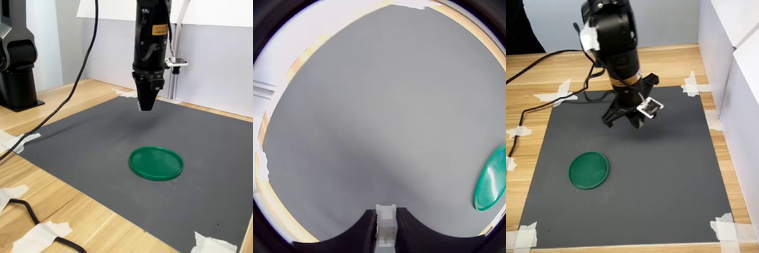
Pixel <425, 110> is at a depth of 11.6 centimeters.
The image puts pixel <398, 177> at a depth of 11.6 centimeters.
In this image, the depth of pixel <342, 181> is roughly 12.4 centimeters.
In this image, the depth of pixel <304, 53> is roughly 14.3 centimeters.
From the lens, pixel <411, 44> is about 12.1 centimeters away.
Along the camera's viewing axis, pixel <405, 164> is 11.6 centimeters out.
